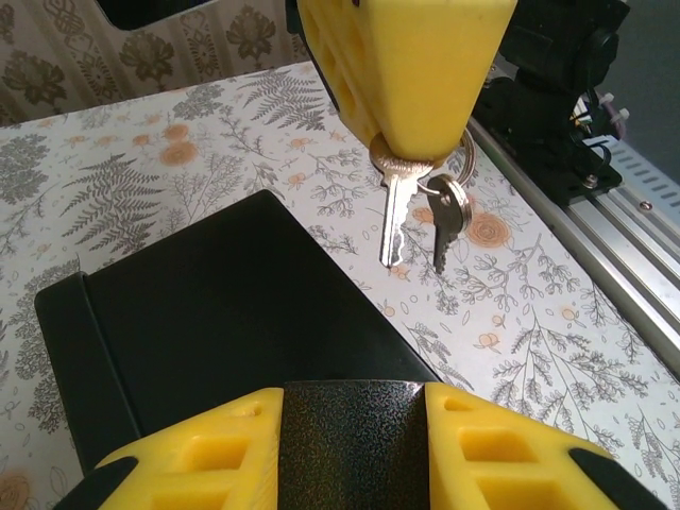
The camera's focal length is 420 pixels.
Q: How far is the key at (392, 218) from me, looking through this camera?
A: 9.1 centimeters
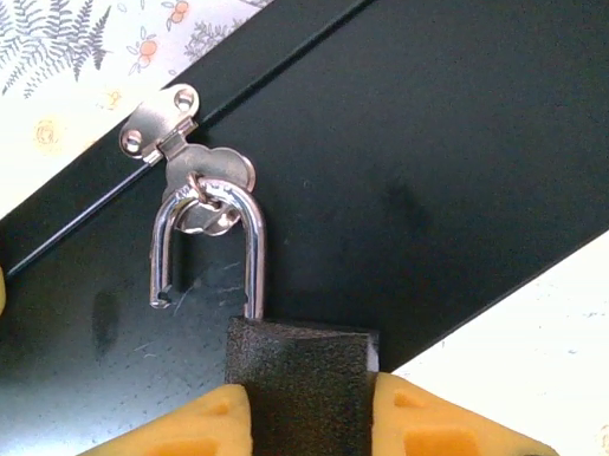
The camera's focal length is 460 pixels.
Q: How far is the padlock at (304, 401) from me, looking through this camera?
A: 8.2 centimeters
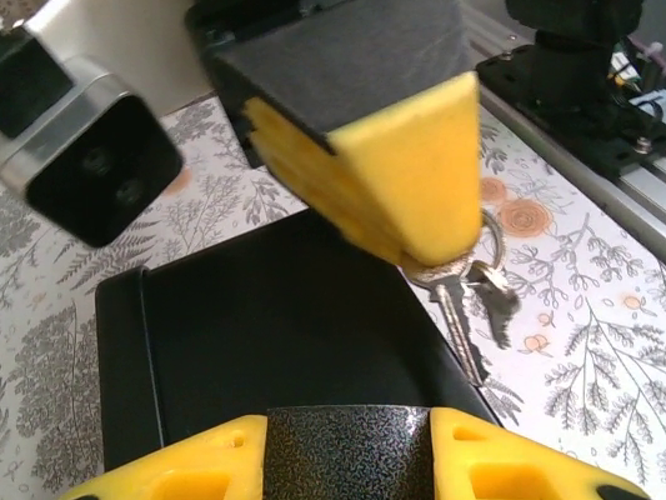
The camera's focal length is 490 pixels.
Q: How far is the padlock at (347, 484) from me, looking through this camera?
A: 7.9 centimeters
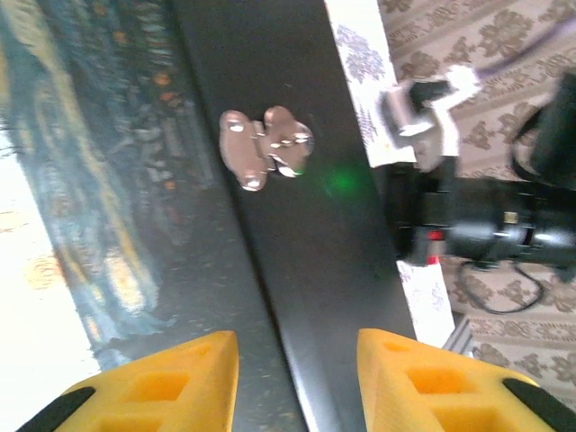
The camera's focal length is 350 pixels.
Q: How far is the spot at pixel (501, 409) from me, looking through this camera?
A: 5.6 centimeters
